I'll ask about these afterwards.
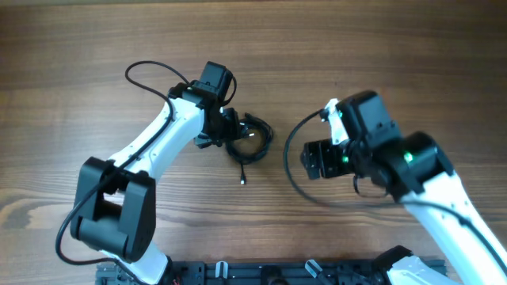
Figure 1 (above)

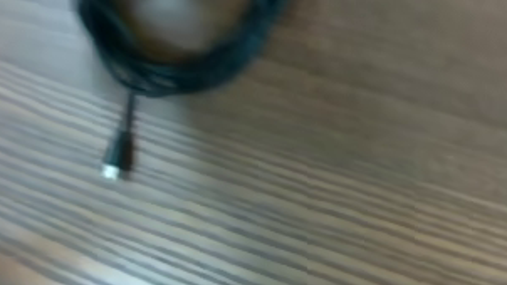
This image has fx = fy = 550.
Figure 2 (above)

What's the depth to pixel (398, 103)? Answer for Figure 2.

approximately 27.6 cm

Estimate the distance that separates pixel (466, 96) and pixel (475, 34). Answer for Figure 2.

approximately 3.1 cm

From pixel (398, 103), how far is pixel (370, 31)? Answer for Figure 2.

approximately 4.0 cm

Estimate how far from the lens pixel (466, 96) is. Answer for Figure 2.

approximately 26.5 cm

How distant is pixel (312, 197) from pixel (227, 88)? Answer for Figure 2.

approximately 7.7 cm

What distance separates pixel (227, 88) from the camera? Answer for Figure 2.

approximately 30.7 cm

